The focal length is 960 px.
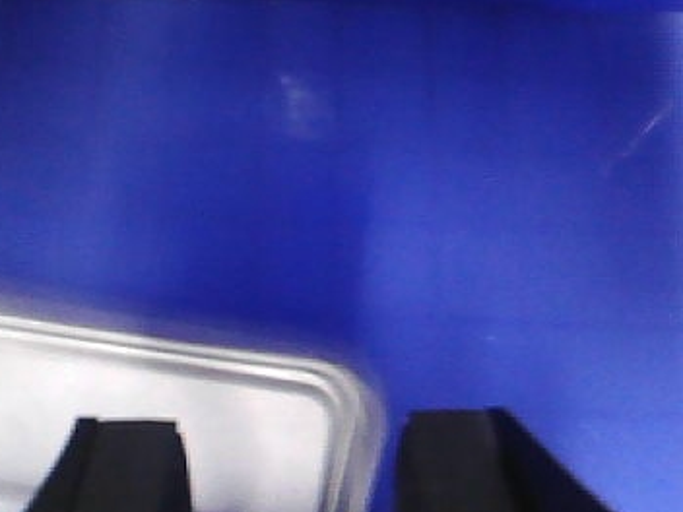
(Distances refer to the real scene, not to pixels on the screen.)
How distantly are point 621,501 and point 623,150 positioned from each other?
0.115 m

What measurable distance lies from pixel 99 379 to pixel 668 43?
0.223 meters

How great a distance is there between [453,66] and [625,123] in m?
0.061

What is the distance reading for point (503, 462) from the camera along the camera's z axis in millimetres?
98

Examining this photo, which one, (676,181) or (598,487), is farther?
(676,181)

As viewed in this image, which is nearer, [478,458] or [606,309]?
[478,458]

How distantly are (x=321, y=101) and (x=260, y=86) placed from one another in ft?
0.074

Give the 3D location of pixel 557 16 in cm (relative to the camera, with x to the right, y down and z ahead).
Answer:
(7.7, -8.5, 34.4)

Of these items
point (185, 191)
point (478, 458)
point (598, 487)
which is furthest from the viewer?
point (185, 191)

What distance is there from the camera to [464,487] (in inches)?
3.75

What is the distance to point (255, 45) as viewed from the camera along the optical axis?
34.1 centimetres

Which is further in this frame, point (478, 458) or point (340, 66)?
point (340, 66)

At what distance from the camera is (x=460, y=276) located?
0.309 meters

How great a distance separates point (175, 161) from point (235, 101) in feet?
0.101

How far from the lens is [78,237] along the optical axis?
313 millimetres

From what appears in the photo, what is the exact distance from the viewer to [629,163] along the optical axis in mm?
325

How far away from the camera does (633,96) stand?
33.3 cm

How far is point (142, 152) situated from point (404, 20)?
105 mm

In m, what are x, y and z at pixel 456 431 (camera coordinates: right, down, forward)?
(0.012, 0.018, 0.103)

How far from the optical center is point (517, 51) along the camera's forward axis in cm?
33.9

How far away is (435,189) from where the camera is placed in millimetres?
320

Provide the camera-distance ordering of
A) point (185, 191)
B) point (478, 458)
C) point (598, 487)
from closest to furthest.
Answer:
1. point (478, 458)
2. point (598, 487)
3. point (185, 191)

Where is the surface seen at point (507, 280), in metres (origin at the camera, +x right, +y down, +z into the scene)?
(0.052, 0.008, 0.309)
